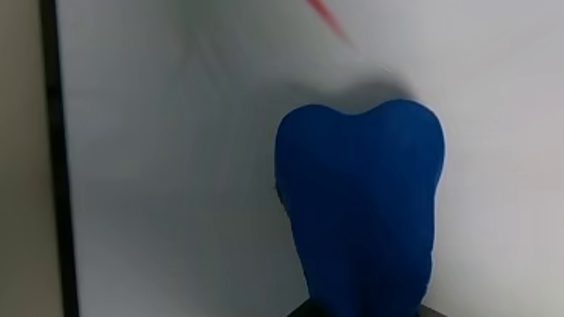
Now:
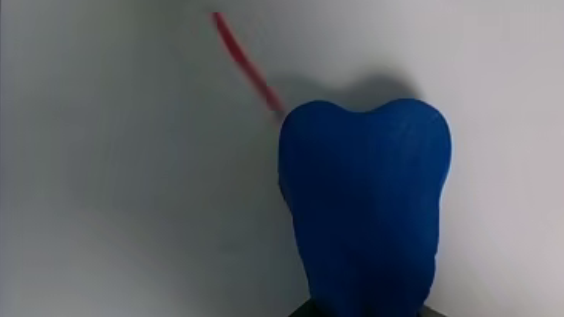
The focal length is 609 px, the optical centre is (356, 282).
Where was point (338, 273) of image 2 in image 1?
moved
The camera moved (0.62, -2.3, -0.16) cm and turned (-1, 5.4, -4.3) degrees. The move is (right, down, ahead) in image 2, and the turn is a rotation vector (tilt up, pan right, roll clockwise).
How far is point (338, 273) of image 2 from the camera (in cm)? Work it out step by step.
Match in image 1: it moved, so can't triangulate
Depth ~ 11.8 cm
